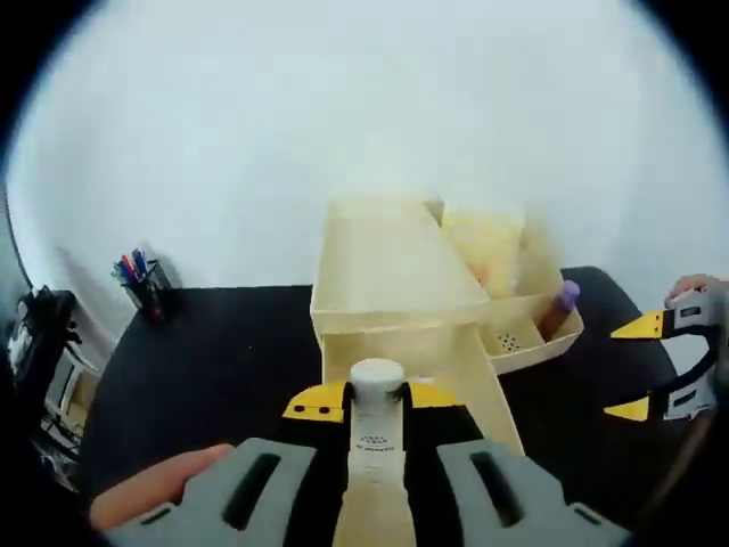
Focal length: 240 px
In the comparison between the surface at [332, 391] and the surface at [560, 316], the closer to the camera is the surface at [332, 391].
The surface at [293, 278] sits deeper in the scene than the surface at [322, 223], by 56 millimeters.
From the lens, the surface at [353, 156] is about 294 millimeters away.
